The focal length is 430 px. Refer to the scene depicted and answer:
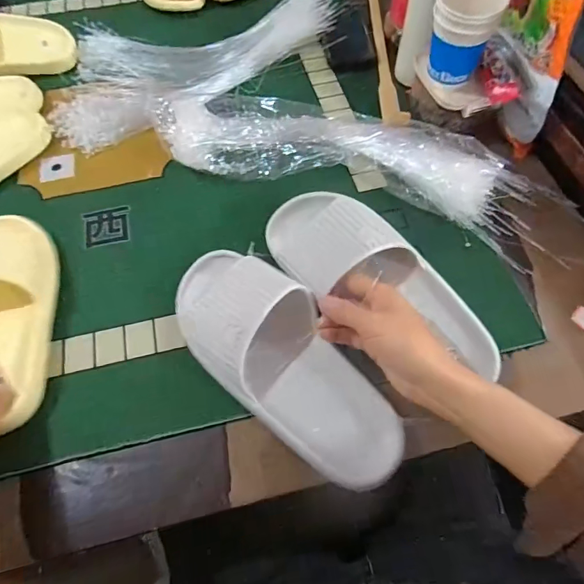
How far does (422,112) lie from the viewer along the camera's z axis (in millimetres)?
580

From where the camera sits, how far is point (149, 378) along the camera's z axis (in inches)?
16.91

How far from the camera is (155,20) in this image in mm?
793

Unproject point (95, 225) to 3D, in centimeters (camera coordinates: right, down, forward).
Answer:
(-23.8, -8.0, 51.7)

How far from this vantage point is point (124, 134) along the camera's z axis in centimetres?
59.1

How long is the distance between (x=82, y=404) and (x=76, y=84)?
0.503 m

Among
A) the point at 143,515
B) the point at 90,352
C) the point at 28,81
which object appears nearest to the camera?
the point at 143,515

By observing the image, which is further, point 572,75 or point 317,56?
point 317,56

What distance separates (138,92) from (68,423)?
49.0 centimetres

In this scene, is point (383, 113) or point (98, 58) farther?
point (98, 58)

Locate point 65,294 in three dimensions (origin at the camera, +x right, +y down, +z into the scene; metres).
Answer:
(-0.244, 0.003, 0.461)

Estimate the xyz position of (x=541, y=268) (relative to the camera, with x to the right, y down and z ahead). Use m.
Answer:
(0.277, -0.027, 0.474)

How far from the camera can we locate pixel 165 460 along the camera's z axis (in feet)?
1.253

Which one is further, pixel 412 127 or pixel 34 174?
pixel 34 174

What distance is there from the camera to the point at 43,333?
16.95 inches

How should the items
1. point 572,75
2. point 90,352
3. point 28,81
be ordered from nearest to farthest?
1. point 90,352
2. point 572,75
3. point 28,81

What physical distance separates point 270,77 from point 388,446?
0.542 m

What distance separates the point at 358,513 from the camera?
1.539ft

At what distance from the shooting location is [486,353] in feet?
1.266

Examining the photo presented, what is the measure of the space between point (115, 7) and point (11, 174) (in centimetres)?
42.7

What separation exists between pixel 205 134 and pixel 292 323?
267mm

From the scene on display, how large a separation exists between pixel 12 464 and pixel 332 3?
778 millimetres

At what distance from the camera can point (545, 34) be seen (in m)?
0.447
